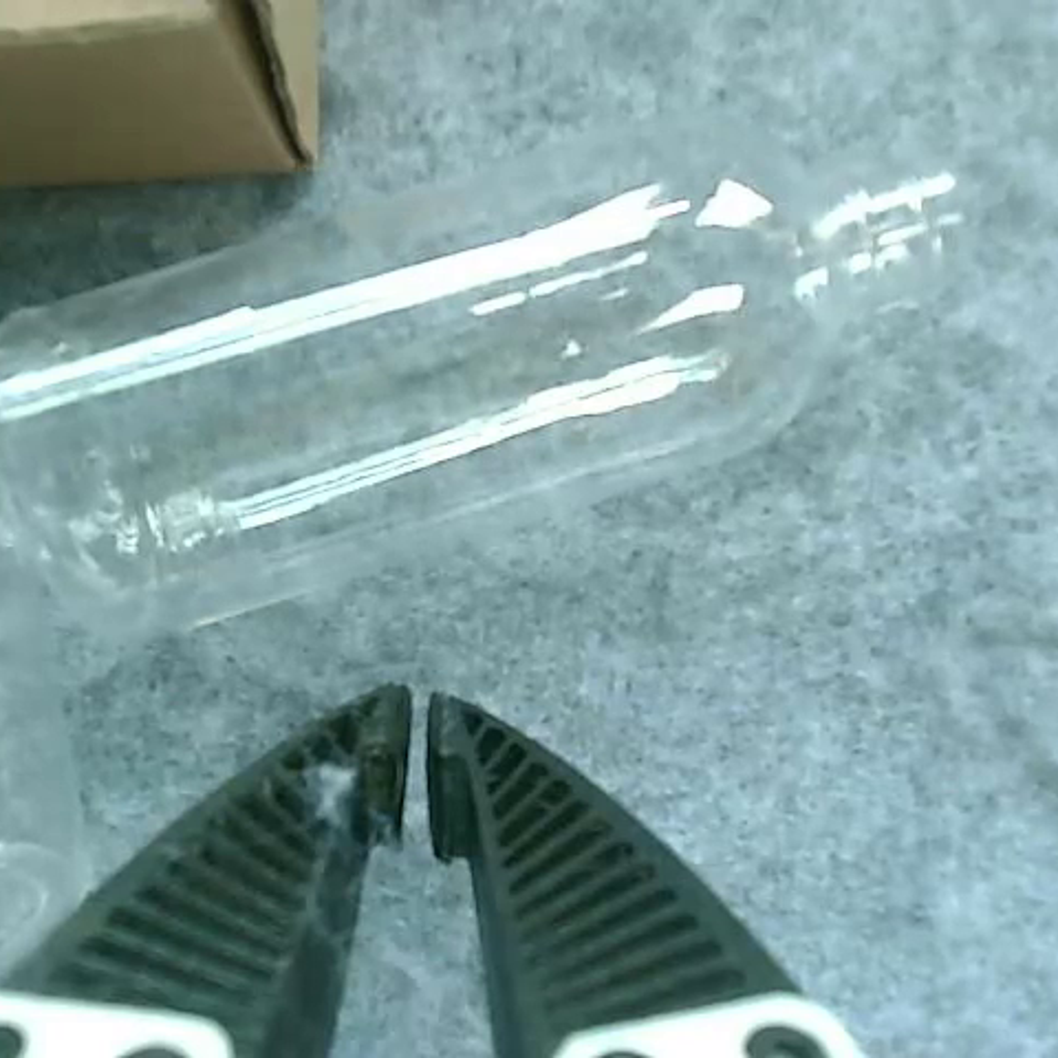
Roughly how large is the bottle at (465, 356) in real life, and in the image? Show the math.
Actual size ~ 14.1 cm
Endpoints: (14, 499), (956, 201)
Size in the image = sqrt((956 - 14)**2 + (499 - 201)**2) = 988 px
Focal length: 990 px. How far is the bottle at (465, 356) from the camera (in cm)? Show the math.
Depth = focal length * actual size / size in the image = 990 * 14.1 / 988 = 14.1 cm
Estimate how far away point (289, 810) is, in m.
0.10
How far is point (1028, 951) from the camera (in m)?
0.13
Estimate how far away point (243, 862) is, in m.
0.10
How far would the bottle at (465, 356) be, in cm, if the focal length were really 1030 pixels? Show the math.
Depth = focal length * actual size / size in the image = 1030 * 14.1 / 988 = 14.7 cm
